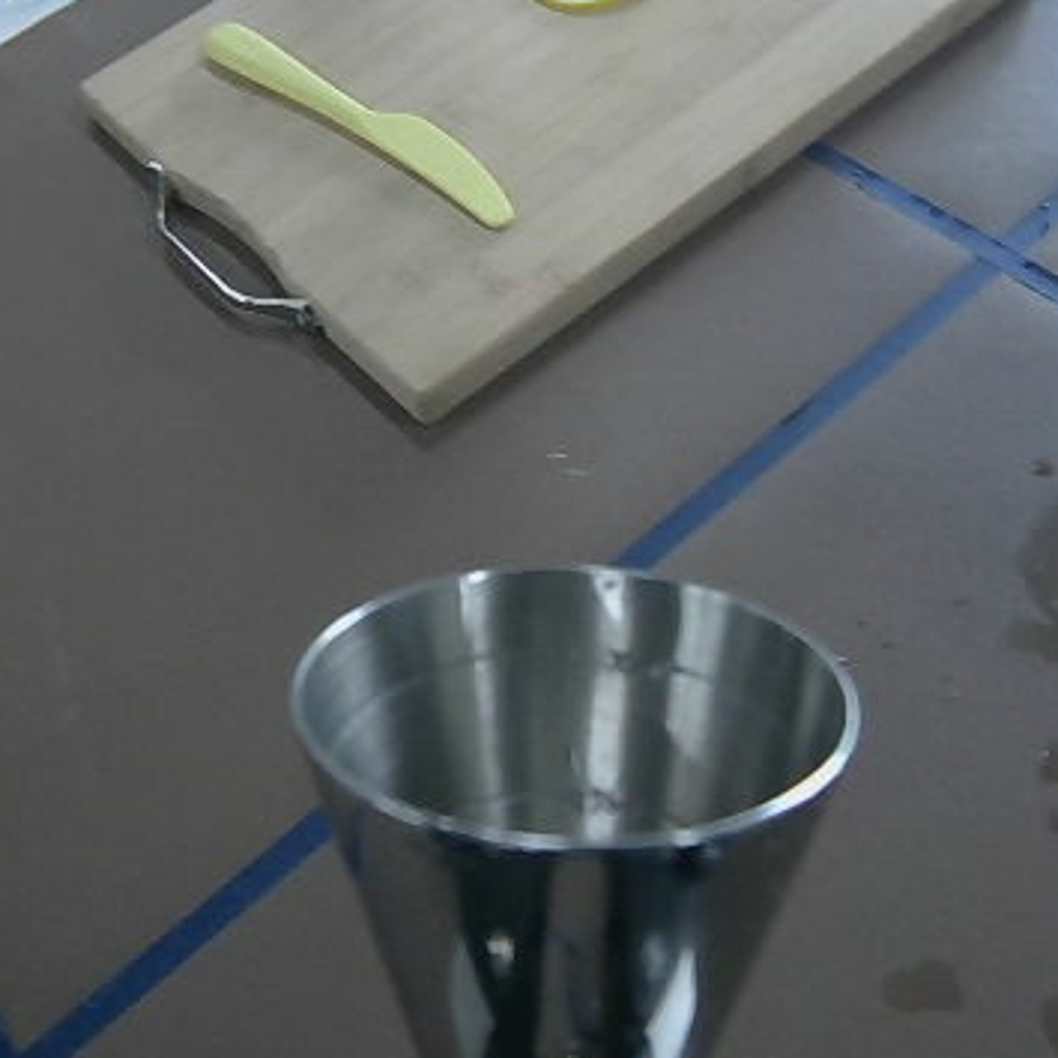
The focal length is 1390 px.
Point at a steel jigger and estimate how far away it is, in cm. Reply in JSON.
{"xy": [566, 865], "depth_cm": 15.8}
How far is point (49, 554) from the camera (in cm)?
46.2
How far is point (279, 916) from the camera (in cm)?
37.7
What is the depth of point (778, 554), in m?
0.42
